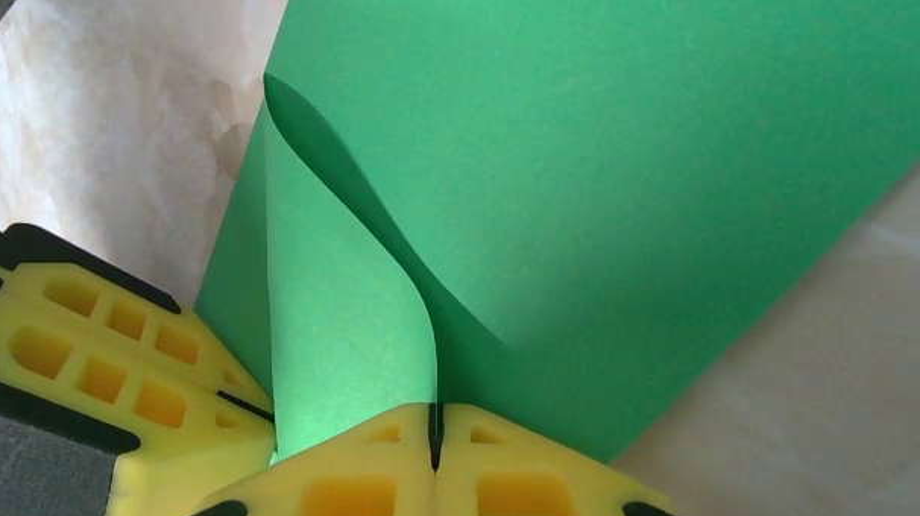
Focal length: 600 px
the green sheet seen at (591, 87) left/right from fingers: right: 21 millimetres
fingers to the green sheet seen at (591, 87) forward along the tool axis: 11 millimetres
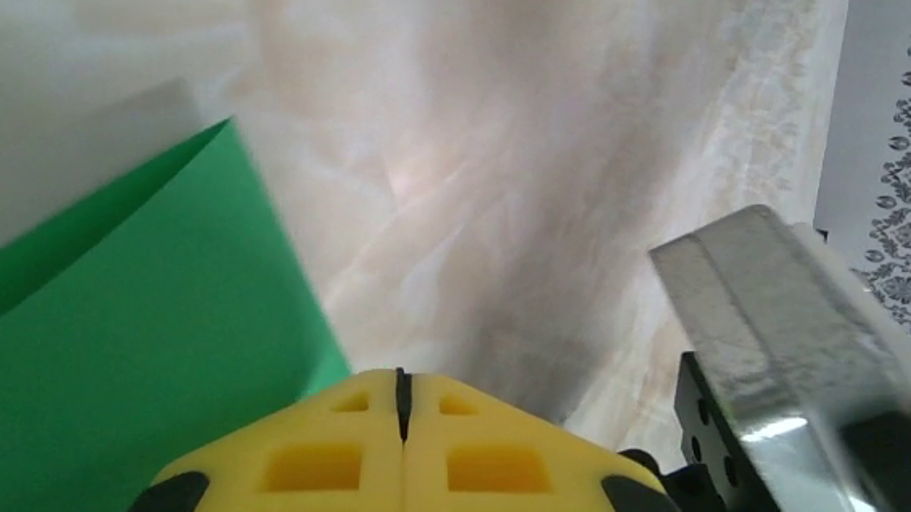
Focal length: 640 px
the green sheet seen at (150, 319) left/right from fingers: left: 33 millimetres
